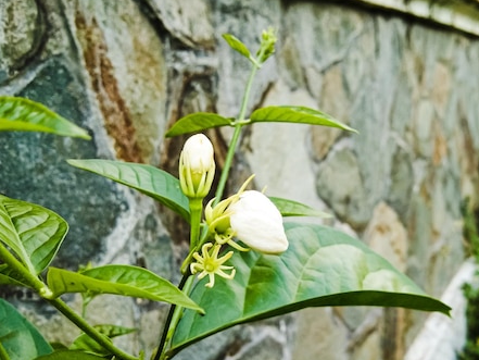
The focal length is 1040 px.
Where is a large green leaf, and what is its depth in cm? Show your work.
Location: (301, 283)
Endpoints: (181, 318), (403, 274)
Apparent size = sqrt((403 - 181)^2 + (318 - 274)^2) = 226 px
Real size: about 7.5 cm
Depth = focal length * real size / apparent size = 1040 * 7.5 / 226 = 34.5 cm
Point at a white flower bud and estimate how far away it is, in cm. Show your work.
Location: (197, 166)
Endpoints: (194, 198), (199, 134)
Apparent size = sqrt((199 - 194)^2 + (198 - 134)^2) = 64 px
Real size: about 2.0 cm
Depth = focal length * real size / apparent size = 1040 * 2.0 / 64 = 32.5 cm
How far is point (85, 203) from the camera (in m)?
0.428
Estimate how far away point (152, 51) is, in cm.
45.8
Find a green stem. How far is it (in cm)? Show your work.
Location: (236, 134)
Endpoints: (216, 202), (255, 63)
Apparent size = sqrt((255 - 216)^2 + (202 - 63)^2) = 144 px
Real size: about 5.2 cm
Depth = focal length * real size / apparent size = 1040 * 5.2 / 144 = 37.6 cm
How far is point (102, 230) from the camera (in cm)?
43.7
